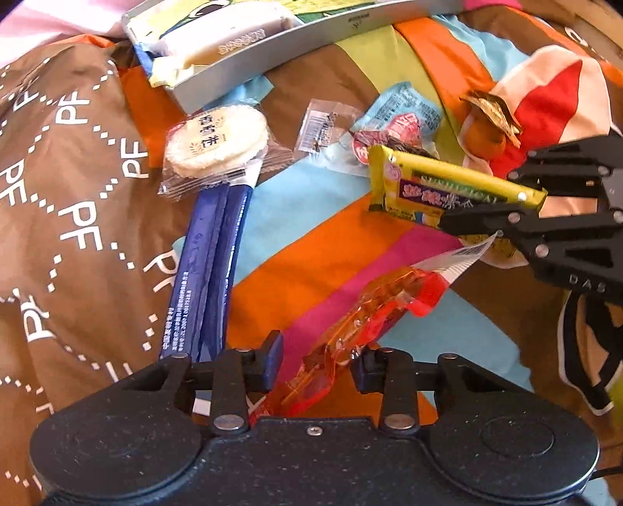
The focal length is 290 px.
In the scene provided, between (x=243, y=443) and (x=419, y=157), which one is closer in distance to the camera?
(x=243, y=443)

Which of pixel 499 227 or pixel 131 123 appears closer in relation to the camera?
pixel 499 227

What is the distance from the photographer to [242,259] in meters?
0.18

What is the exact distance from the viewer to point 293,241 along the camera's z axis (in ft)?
0.60

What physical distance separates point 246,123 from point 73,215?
0.13 m

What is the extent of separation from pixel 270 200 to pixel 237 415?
0.481ft

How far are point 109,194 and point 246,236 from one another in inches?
3.94

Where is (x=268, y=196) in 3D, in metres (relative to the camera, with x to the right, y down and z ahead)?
(-0.030, -0.047, 0.184)

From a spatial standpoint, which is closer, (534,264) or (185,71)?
(534,264)

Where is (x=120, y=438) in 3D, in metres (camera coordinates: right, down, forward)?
(-0.042, 0.037, 0.045)

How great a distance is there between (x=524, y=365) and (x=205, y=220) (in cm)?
22.0

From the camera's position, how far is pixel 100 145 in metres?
0.15

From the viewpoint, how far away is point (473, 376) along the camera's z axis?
8.1 centimetres

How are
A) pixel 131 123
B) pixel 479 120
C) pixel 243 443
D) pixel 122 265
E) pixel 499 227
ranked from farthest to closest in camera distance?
pixel 479 120 > pixel 131 123 > pixel 122 265 > pixel 499 227 > pixel 243 443

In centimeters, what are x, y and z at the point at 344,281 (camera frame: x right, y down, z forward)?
(1.8, 0.8, 18.3)

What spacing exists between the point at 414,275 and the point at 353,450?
8.1 centimetres

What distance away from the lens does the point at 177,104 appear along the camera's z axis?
0.577ft

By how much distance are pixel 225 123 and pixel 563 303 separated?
0.27 m

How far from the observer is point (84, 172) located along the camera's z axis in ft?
0.45

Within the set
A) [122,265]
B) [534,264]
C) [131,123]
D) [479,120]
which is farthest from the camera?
[479,120]

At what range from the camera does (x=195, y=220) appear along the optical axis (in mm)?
168

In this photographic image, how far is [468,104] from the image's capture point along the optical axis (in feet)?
0.70

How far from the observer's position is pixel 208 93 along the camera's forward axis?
0.592ft
